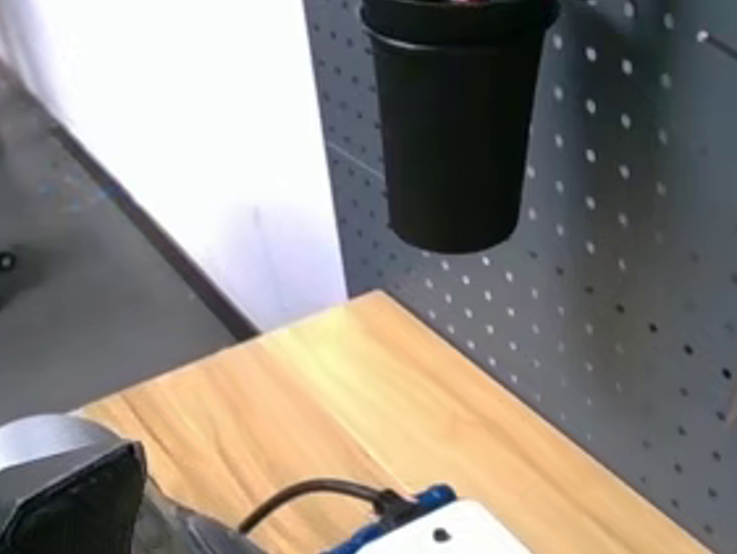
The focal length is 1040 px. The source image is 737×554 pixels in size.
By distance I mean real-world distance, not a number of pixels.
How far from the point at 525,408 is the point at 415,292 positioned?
0.568 ft

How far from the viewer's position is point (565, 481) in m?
0.56

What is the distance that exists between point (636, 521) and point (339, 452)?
0.19m

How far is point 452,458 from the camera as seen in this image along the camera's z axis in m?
0.59

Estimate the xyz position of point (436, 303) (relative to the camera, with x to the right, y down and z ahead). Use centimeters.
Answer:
(5.0, 2.0, 75.8)

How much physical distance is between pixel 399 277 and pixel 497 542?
1.410 ft

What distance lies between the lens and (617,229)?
1.683ft

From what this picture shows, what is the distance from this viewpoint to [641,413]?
1.841ft

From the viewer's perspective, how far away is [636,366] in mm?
550

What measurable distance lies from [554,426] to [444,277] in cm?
13.8

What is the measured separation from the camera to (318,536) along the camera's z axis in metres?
0.57

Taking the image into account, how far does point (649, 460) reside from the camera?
1.870ft

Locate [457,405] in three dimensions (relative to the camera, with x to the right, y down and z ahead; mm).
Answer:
(56, 81, 642)

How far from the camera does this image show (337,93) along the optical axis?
2.561 ft

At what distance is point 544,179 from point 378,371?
0.650 feet

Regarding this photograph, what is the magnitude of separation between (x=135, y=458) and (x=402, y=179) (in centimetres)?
37.9

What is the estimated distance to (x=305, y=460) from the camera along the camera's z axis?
2.054 feet

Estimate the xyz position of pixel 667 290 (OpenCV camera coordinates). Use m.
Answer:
(0.144, 0.007, 0.495)
